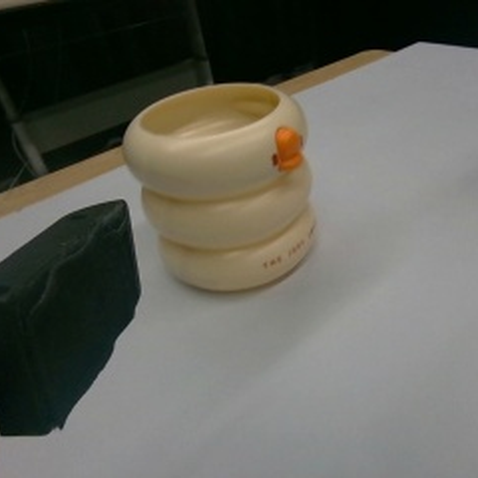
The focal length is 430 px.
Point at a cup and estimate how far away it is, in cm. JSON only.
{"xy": [222, 188], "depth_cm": 21.6}
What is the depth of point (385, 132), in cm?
42.8
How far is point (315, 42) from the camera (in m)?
1.540
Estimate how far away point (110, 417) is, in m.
0.202
